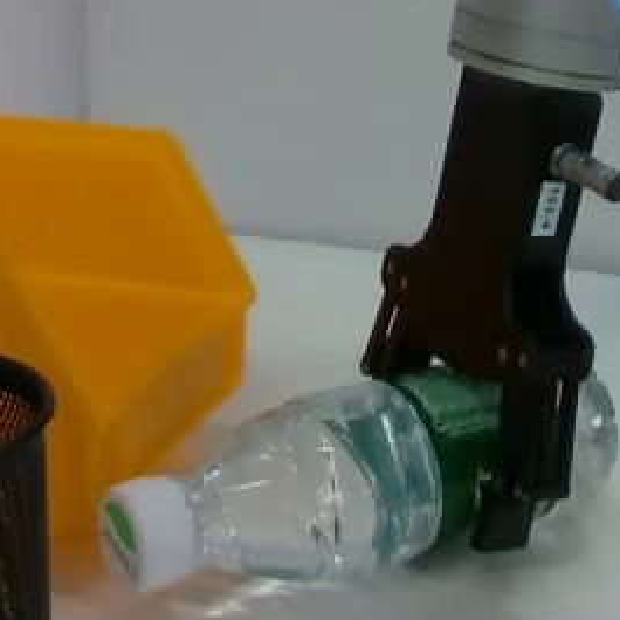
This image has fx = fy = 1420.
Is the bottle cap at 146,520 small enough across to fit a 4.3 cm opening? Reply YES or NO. YES
